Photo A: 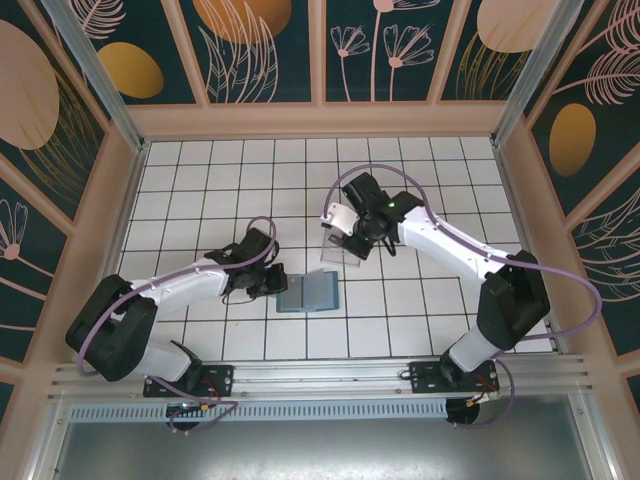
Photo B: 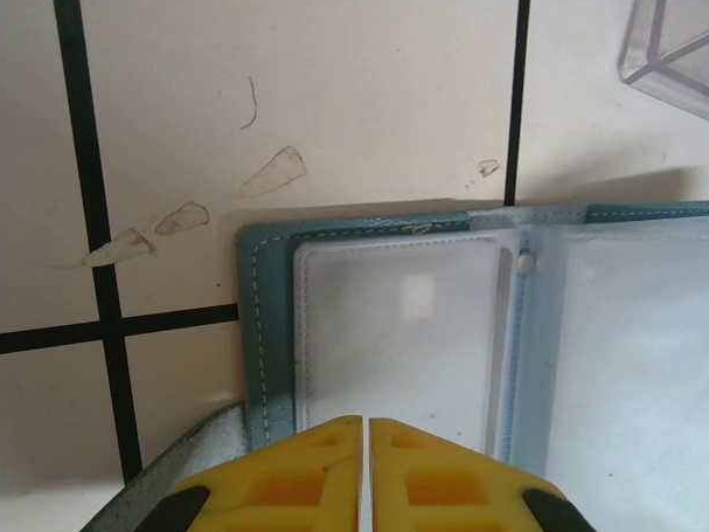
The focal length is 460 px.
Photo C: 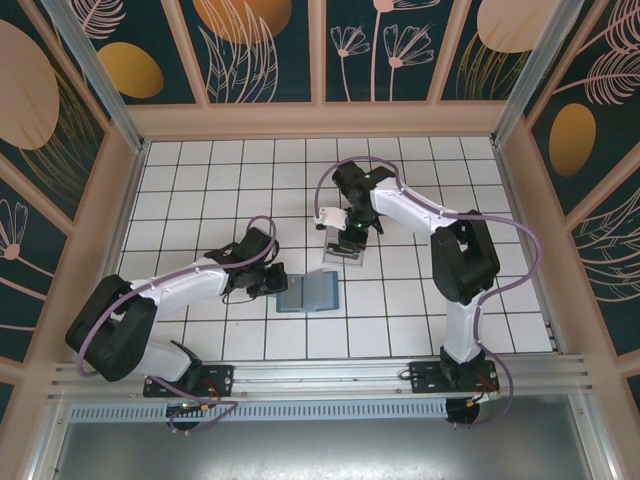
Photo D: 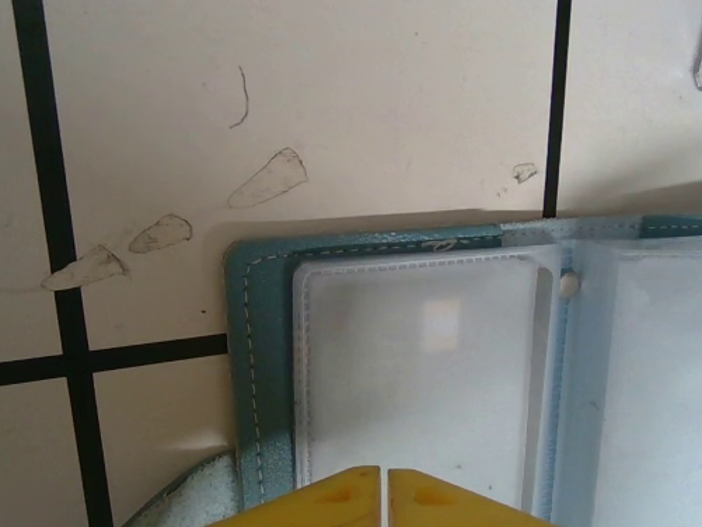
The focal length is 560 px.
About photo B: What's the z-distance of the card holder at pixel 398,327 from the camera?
approximately 112 mm

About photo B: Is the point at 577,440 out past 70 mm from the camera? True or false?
true

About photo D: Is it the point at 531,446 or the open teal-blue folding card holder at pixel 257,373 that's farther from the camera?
the point at 531,446

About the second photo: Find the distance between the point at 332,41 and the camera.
approximately 98 mm

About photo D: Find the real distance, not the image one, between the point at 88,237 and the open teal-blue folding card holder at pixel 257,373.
approximately 37 mm

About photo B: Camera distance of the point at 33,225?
approximately 83 mm

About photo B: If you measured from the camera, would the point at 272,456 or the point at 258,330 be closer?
the point at 272,456

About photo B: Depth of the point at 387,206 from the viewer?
approximately 112 mm

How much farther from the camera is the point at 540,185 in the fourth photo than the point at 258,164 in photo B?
28 mm

